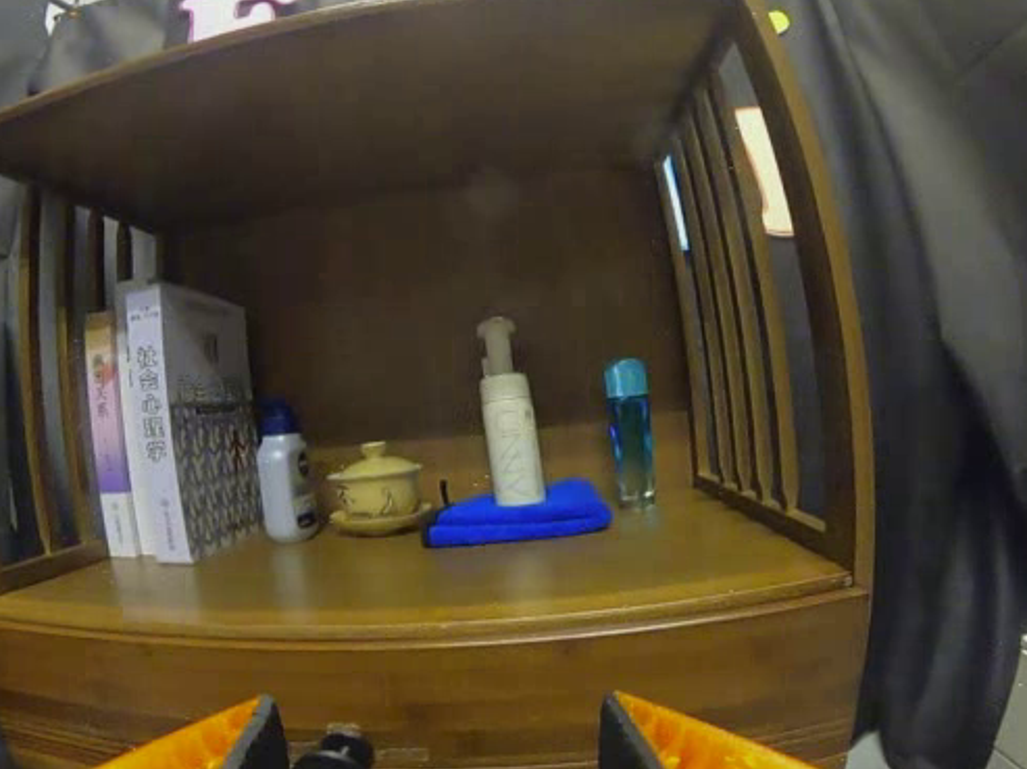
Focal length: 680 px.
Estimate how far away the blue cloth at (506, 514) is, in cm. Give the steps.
True span ≈ 13.1 cm
Edges: (429, 526), (603, 501)
Span in the image = √((603 - 429)² + (526 - 501)²) = 176 px
Depth = focal length · true span / span in the image = 680 · 13.1 / 176 = 50.6 cm
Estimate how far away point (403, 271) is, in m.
0.679
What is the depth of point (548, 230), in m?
0.659
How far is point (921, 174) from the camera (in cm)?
92.3
